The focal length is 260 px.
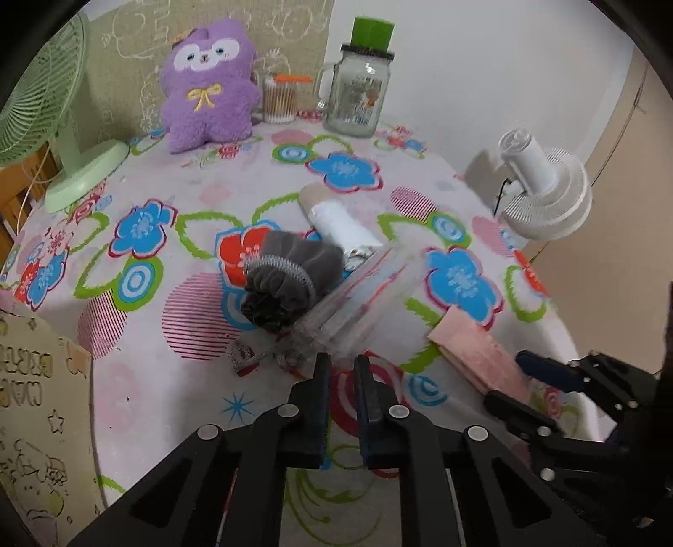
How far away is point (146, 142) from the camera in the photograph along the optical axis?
0.888ft

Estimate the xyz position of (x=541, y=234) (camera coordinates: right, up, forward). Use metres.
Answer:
(0.479, 0.140, 0.463)

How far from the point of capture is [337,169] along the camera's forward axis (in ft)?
0.85

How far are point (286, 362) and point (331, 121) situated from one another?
0.33 meters

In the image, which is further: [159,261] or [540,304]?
[540,304]

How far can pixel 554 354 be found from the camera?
172mm

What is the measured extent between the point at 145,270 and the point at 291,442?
0.17 m

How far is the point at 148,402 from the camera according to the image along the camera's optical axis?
0.11 meters

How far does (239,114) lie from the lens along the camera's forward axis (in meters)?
0.25

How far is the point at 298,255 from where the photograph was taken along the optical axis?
13.9cm

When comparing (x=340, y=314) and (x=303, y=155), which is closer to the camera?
(x=340, y=314)

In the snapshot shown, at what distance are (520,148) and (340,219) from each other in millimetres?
495

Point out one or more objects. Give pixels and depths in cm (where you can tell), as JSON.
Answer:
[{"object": "purple plush", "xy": [206, 84]}, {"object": "gathered grey fabric pouch", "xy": [290, 280], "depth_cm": 12.7}, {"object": "clear plastic zip bag", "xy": [357, 295]}, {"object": "cotton-swab tub", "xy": [280, 99], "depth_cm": 29.0}, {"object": "white wrapped roll", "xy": [337, 219], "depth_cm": 18.5}]

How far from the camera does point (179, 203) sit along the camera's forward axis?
0.655 feet

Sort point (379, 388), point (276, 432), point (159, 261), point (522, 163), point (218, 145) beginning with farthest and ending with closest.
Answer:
point (522, 163), point (218, 145), point (159, 261), point (379, 388), point (276, 432)

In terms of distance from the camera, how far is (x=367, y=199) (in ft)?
0.77

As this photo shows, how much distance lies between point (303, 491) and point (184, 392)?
0.08 meters

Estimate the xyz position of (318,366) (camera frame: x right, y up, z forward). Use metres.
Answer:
(-0.009, -0.031, 0.108)
